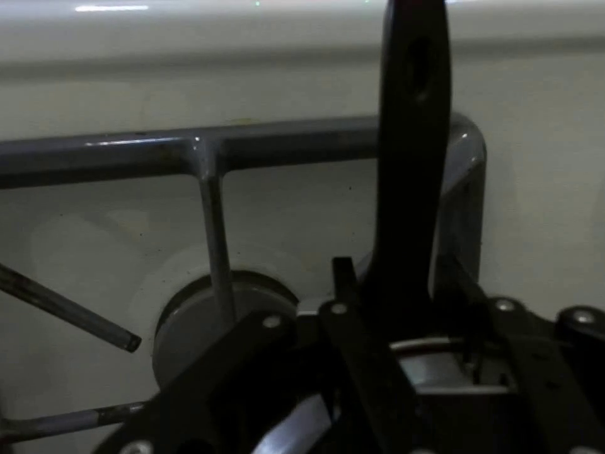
Give the depth of the surface at (x=19, y=212) relative to the camera. (Unit: centimeters) 22.1
In this photo, does the surface at (x=27, y=147) lie less than 30 cm from the point the shot was taken from? Reply YES or NO. YES
The surface at (x=499, y=100) and the surface at (x=27, y=147): distance, in centimeters? 21.4
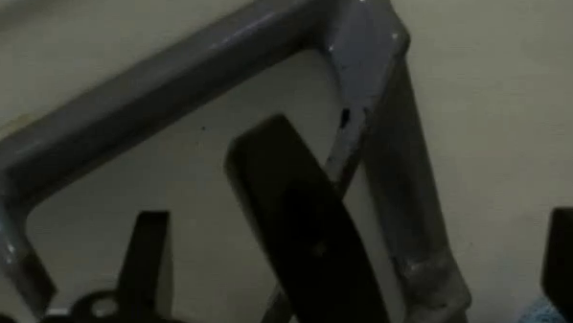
Give the depth of the surface at (x=89, y=46) relative to the camera. (Unit: centimeters) 17.6
In this photo, does the surface at (x=477, y=210) lie less than 60 cm from the point the shot was taken from? Reply YES or NO. YES
The surface at (x=89, y=46) and the surface at (x=477, y=210): distance, in centimeters? 17.3
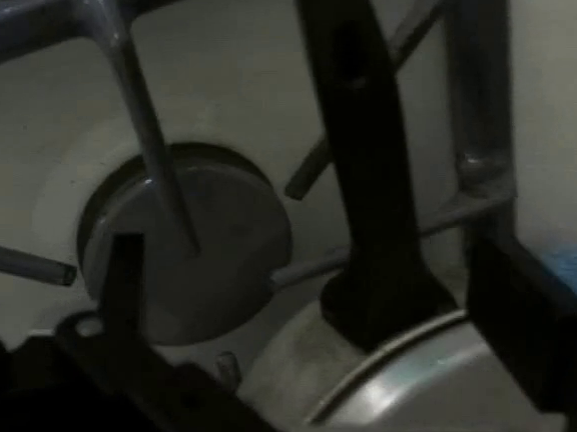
Give the depth of the surface at (x=497, y=101) relative to the camera. (Unit: centimeters) 29.1
In this photo, does the surface at (x=11, y=322) lie less than 48 cm from the point the shot was taken from? Reply YES or NO. YES
The surface at (x=68, y=215) and the surface at (x=11, y=322): distance, in centimeters? 5.2
